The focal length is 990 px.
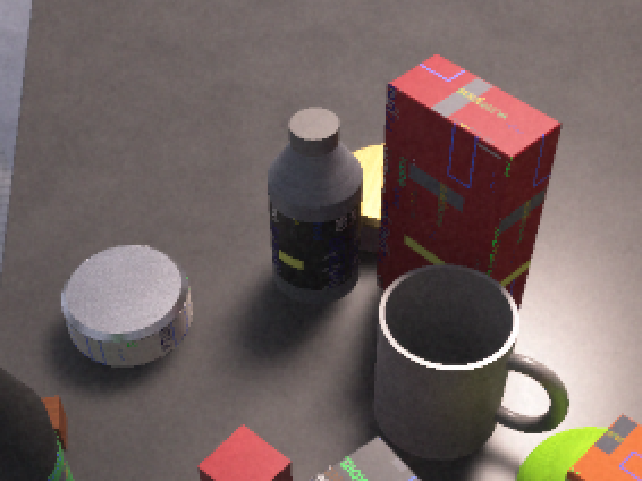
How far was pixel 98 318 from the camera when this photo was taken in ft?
2.050

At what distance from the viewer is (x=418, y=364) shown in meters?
0.533

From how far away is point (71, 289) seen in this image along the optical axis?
642 millimetres

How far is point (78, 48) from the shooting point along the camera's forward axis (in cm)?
88.8

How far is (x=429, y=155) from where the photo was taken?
22.48 inches

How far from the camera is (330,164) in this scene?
608 millimetres
